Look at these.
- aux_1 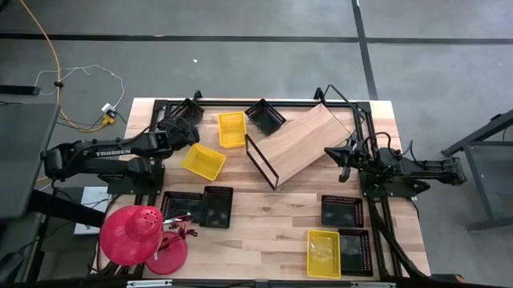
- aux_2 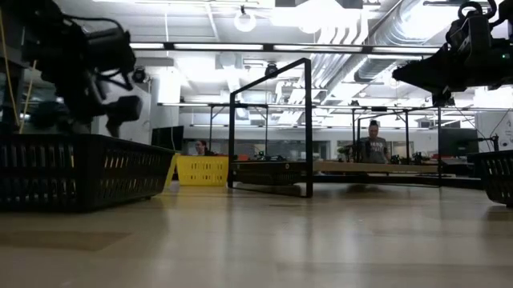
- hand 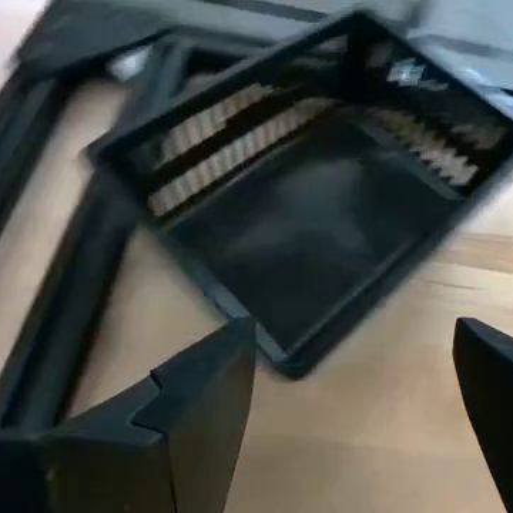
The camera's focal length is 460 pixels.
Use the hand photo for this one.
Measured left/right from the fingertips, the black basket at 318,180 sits 12 mm left.
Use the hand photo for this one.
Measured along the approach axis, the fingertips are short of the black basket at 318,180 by 147 mm.
